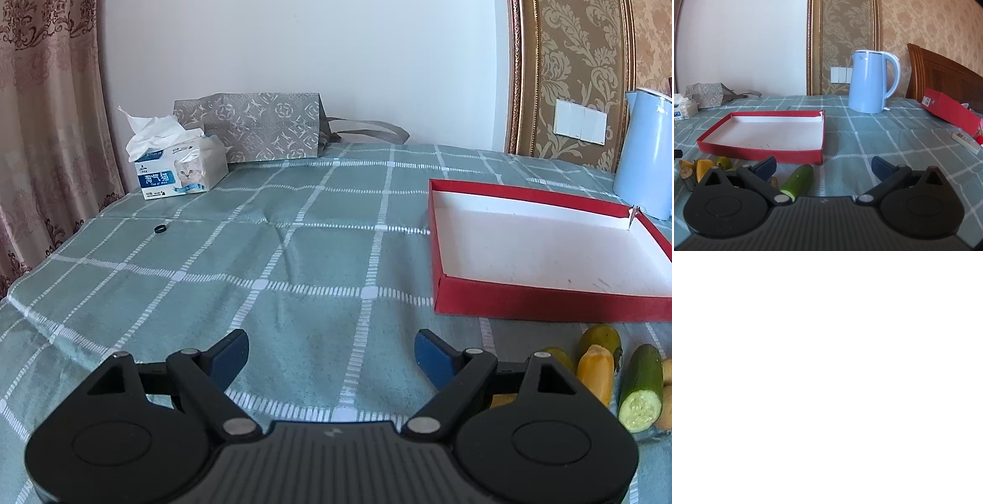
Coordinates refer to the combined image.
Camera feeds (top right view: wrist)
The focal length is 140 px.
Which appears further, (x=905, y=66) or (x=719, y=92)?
(x=905, y=66)

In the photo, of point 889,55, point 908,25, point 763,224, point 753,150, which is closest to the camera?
point 763,224

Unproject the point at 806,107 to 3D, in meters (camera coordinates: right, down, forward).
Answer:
(-0.067, -0.058, 0.554)

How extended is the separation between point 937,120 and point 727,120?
2.593 feet

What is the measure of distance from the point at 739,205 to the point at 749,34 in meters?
1.001

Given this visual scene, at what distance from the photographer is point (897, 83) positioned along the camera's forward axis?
0.447 meters

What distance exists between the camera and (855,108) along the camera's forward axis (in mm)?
536

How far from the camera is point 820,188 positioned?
0.693 feet

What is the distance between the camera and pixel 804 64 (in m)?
0.815

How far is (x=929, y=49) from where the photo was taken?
738 millimetres

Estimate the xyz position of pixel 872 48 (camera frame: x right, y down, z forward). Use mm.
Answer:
(278, -419, 705)

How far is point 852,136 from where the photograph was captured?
1.191ft

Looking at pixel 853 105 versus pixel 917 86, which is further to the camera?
pixel 917 86

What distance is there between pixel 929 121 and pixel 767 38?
0.961m

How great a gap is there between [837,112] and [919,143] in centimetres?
30.0

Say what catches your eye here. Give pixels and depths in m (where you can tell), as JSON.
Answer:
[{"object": "green-yellow round fruit", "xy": [723, 162], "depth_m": 0.207}, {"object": "shallow red tray", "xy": [761, 151], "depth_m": 0.250}, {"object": "remote", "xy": [966, 141]}, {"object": "red box", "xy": [952, 110]}, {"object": "cut cucumber", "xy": [798, 178], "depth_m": 0.193}, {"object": "blue kettle", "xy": [873, 80], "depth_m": 0.480}]

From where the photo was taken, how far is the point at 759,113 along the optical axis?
419 mm

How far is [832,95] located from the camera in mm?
729
